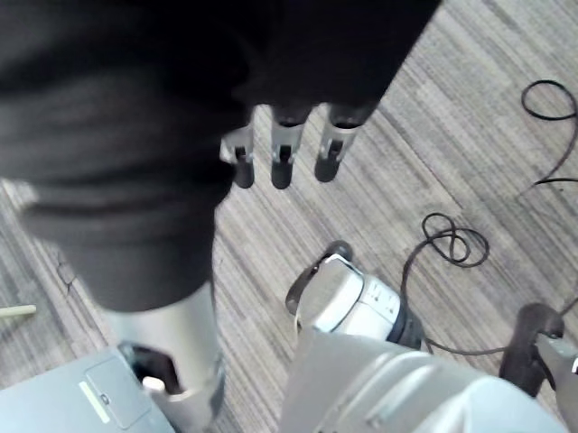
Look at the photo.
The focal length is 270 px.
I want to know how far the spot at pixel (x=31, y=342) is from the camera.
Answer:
28.8 inches
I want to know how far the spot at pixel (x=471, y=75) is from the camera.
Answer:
21.4 inches
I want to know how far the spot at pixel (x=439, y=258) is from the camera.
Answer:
21.3 inches
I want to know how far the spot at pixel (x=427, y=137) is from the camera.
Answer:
21.8 inches
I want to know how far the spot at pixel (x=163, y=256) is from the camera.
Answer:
2.2 inches
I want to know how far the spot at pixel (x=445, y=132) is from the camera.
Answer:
21.6 inches
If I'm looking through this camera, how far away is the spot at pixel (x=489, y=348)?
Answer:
20.4 inches
